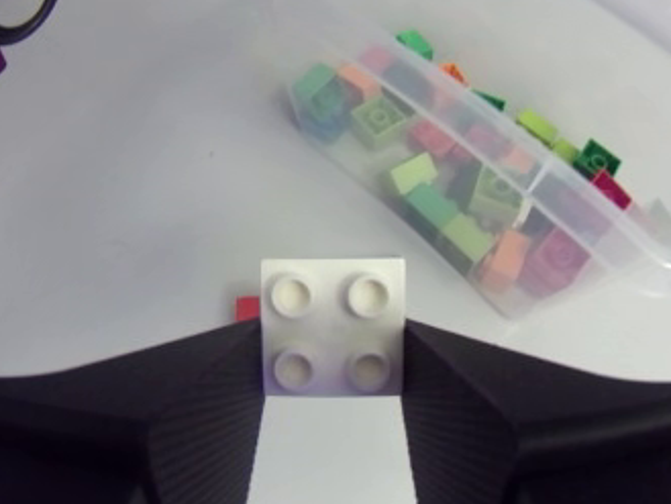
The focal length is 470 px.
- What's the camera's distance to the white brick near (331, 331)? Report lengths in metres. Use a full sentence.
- Looking through the camera, the white brick near (331, 331) is about 0.101 m away.
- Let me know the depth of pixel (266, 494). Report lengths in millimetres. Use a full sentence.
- Relative to the camera, pixel (266, 494) sits at a depth of 262 mm.
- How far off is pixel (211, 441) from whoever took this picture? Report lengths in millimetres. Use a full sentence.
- In camera coordinates, pixel (211, 441) has a depth of 64 mm.
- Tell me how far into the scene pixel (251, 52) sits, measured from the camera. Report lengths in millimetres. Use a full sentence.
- Pixel (251, 52) appears at a camera distance of 410 mm.
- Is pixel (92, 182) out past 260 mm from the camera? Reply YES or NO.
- YES.
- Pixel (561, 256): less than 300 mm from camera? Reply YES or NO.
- YES.
